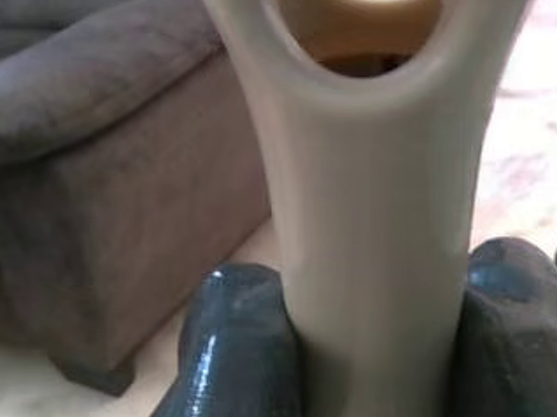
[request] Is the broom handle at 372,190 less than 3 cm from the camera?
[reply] No.
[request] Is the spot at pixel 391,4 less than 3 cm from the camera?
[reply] No.
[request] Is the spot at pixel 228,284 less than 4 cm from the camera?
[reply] No.
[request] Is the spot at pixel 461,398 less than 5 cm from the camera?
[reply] No.
